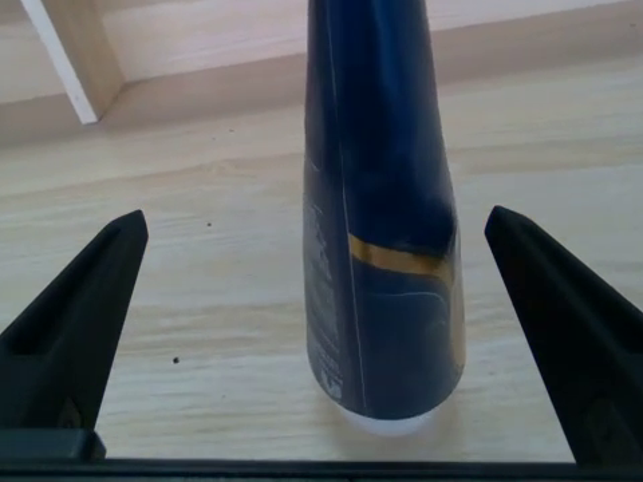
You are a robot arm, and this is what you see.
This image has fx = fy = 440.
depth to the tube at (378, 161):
9 cm
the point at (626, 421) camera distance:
8 cm
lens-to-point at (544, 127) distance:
32 cm
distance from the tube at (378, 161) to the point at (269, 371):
14 cm
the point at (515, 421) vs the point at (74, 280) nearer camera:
The point at (74, 280)
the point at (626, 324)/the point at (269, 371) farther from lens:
The point at (269, 371)
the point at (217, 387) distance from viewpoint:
20 cm
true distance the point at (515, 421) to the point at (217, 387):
12 cm
